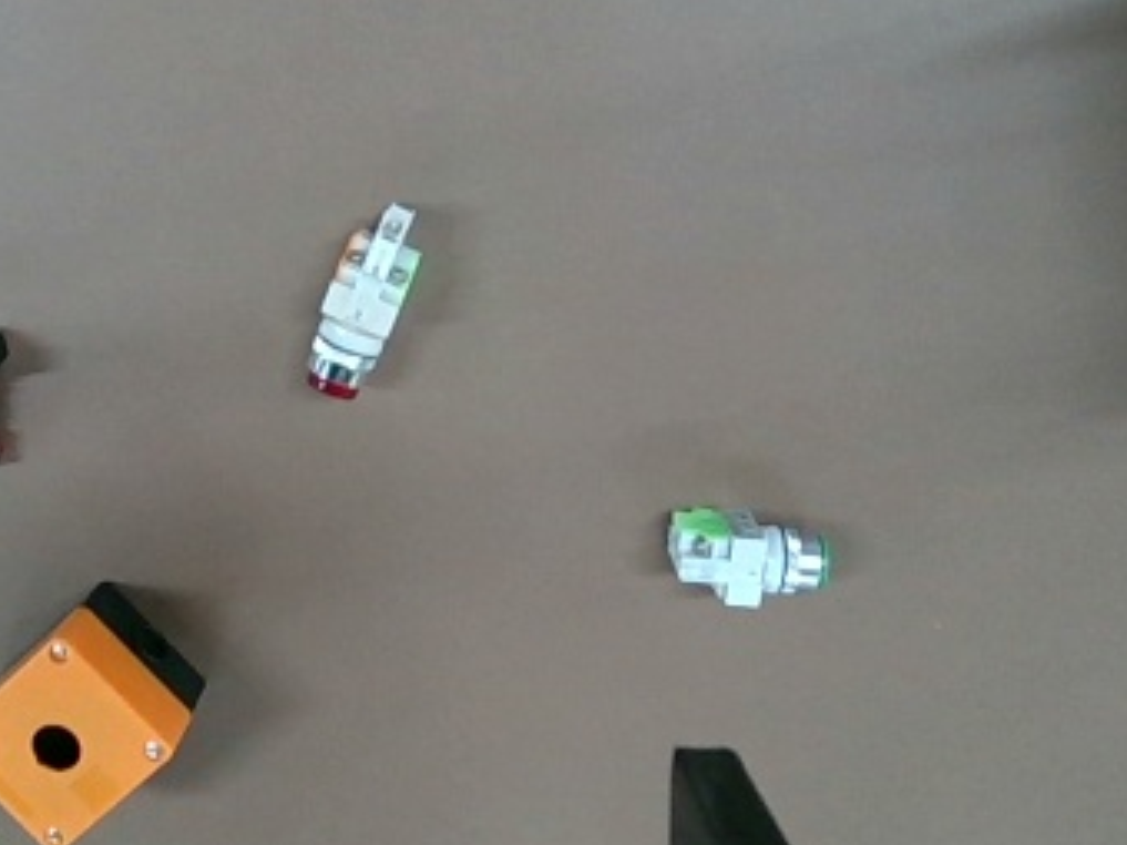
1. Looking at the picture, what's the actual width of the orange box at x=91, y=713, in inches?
approx. 3.8 inches
